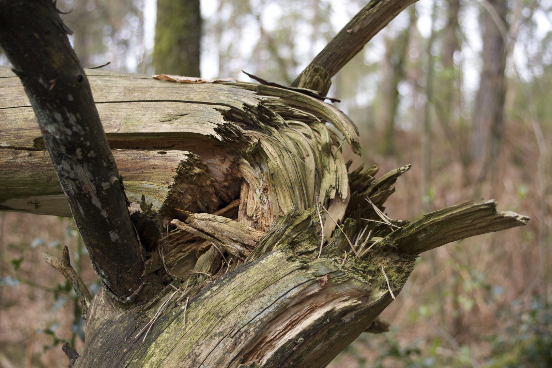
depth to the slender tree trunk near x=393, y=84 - 3268 millimetres
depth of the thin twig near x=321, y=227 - 592 millimetres
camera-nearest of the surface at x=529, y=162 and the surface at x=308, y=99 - the surface at x=308, y=99
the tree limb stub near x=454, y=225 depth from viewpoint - 578 millimetres
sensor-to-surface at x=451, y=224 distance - 577 millimetres
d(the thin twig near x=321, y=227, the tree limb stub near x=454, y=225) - 195 millimetres
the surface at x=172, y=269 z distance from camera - 634 millimetres
